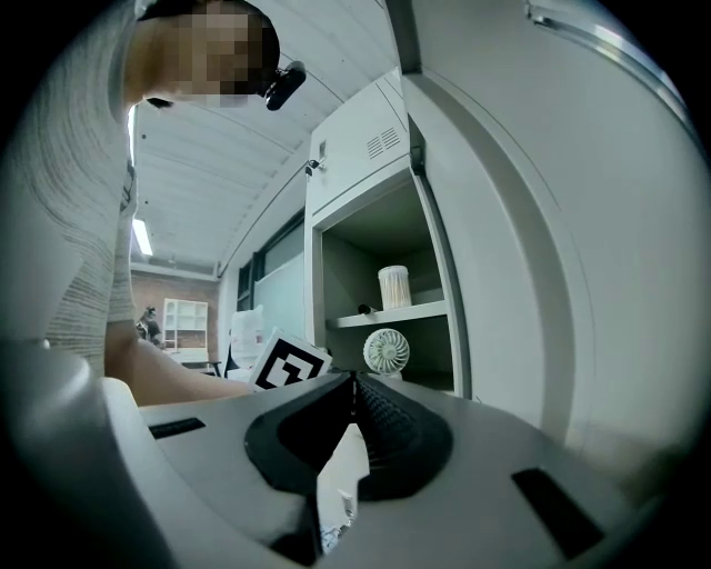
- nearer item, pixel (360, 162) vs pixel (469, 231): Pixel (469, 231).
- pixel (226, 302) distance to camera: 282.6 cm.
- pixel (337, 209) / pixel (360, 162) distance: 11.0 cm.
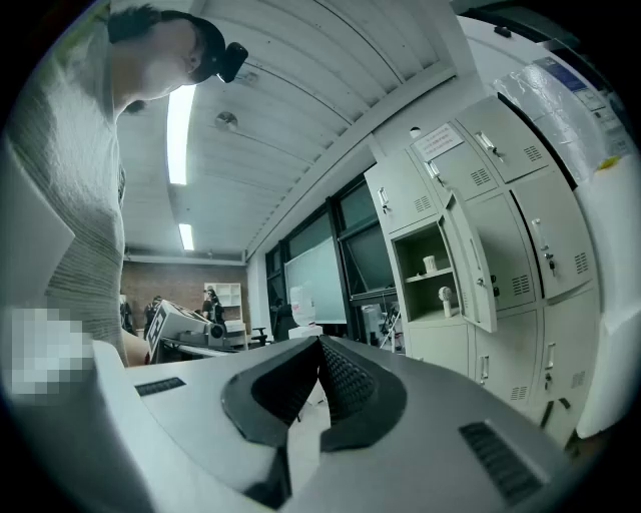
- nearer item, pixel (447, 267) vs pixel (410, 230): Pixel (410, 230).
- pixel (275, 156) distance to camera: 165.7 cm.
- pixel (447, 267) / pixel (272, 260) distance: 351.7 cm.
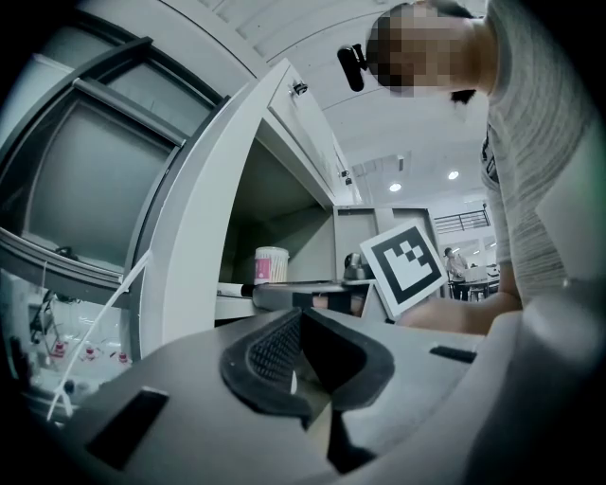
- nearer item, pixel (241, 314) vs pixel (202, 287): Pixel (202, 287).
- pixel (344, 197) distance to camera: 44.8 cm.
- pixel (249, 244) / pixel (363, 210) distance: 39.2 cm.
